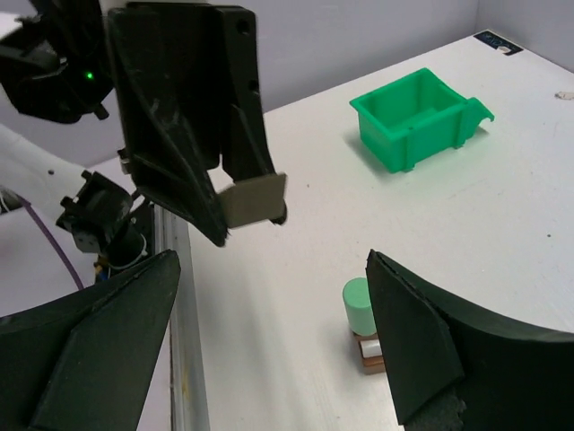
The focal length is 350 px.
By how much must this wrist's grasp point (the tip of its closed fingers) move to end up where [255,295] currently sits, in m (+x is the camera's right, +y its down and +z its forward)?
(-0.036, 0.082, 0.315)

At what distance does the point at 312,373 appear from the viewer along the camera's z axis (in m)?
0.384

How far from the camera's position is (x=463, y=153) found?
53.7cm

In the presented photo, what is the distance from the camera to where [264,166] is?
197mm

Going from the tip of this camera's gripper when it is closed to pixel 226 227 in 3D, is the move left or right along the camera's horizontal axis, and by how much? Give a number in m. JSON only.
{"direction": "left", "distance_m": 0.024}

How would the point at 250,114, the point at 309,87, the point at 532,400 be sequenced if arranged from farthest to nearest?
1. the point at 309,87
2. the point at 250,114
3. the point at 532,400

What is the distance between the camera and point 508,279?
398mm

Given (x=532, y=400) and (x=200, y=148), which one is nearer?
(x=532, y=400)

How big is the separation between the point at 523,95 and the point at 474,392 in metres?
0.679

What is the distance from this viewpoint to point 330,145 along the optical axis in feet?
2.045

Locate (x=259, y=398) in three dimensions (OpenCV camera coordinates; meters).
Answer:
(-0.030, 0.193, 0.381)

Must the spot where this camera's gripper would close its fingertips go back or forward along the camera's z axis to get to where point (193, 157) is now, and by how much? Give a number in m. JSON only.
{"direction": "forward", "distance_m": 0.028}

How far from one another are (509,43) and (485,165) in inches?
14.04

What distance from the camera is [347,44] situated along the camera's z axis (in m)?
0.725

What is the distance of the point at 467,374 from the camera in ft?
0.221

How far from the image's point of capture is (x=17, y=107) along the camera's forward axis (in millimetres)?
287

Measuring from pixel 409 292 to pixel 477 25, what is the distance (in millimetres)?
888

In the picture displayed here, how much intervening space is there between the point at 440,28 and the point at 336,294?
0.658 meters

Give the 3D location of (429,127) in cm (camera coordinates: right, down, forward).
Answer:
(20.0, -13.2, 49.2)

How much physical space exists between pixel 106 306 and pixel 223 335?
370 mm

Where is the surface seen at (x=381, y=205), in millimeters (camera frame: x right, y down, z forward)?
(137, -23, 512)

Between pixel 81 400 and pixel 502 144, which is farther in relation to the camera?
pixel 502 144

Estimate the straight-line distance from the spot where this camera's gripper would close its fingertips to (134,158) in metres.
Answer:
0.110

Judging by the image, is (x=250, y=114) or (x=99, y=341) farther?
(x=250, y=114)

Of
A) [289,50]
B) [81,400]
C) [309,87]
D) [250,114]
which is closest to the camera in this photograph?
[81,400]

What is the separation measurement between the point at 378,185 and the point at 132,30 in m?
0.430

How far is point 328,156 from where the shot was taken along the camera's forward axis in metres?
0.605
